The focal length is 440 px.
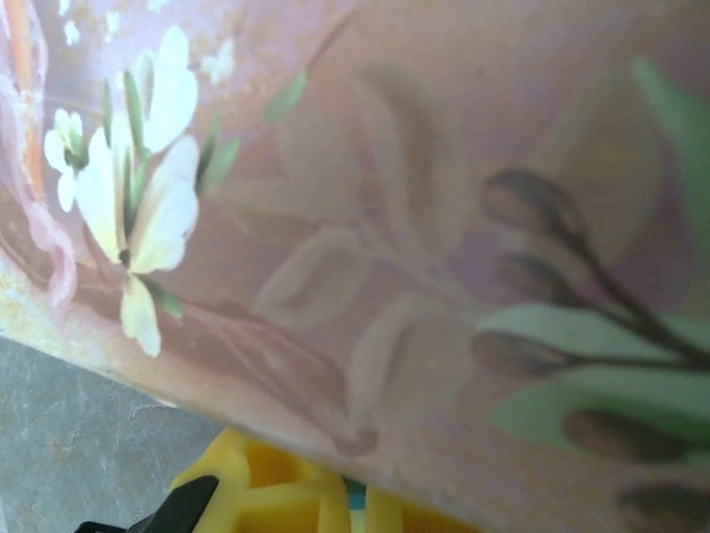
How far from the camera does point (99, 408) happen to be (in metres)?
0.260

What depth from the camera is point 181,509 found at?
5.6 centimetres

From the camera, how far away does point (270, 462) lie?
7.0 cm

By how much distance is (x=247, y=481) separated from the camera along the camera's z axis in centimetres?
6.3

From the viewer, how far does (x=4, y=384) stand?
36.6 cm

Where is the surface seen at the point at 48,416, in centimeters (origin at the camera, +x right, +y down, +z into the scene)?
(-22.7, 11.2, 31.3)

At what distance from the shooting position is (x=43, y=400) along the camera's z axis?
1.034 ft

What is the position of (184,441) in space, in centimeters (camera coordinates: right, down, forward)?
(-8.4, 8.6, 20.7)

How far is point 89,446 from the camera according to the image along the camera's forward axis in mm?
275

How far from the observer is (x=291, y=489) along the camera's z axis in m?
0.060

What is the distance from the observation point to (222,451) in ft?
0.232
